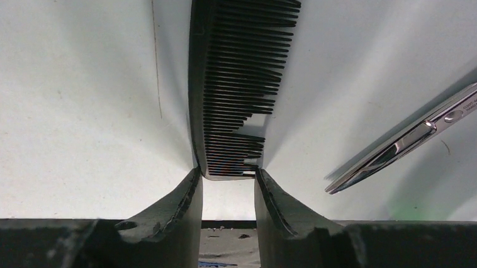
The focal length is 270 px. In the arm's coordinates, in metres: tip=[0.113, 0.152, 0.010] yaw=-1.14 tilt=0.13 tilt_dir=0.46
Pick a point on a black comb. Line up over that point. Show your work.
Black comb: pixel (244, 21)
Spot straight below the gripper: (229, 174)
Offset right in the picture ≈ 0.006 m
Offset up in the picture ≈ 0.082 m
Picture right, in the arm's axes = (cos(yaw), sin(yaw)) = (cos(-1.14), sin(-1.14)) = (0.418, -0.909)
Picture up, in the arm's axes = (-sin(yaw), cos(yaw)) = (0.909, 0.418)
Move = offset right · picture right + offset up · picture up = 0.006 · (0.418, -0.909) + 0.082 · (0.909, 0.418) = (0.077, 0.029) m
Target = tip + move = (0.113, 0.152) + (0.077, 0.029) = (0.190, 0.181) m
Length of the move = √(0.077² + 0.029²) = 0.082 m
Already lined up (within 0.02 m)? 0.082 ≥ 0.02, so no
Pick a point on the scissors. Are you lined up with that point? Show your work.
Scissors: pixel (464, 102)
Spot straight below the gripper: (229, 174)
Offset right in the picture ≈ 0.100 m
Offset up in the picture ≈ 0.050 m
Picture right, in the arm's axes = (cos(yaw), sin(yaw)) = (cos(-1.14), sin(-1.14)) = (0.418, -0.909)
Picture up, in the arm's axes = (-sin(yaw), cos(yaw)) = (0.909, 0.418)
Move = offset right · picture right + offset up · picture up = 0.100 · (0.418, -0.909) + 0.050 · (0.909, 0.418) = (0.087, -0.070) m
Target = tip + move = (0.113, 0.152) + (0.087, -0.070) = (0.200, 0.082) m
Length of the move = √(0.087² + (-0.070)²) = 0.112 m
Lined up (within 0.02 m)? 0.112 ≥ 0.02, so no
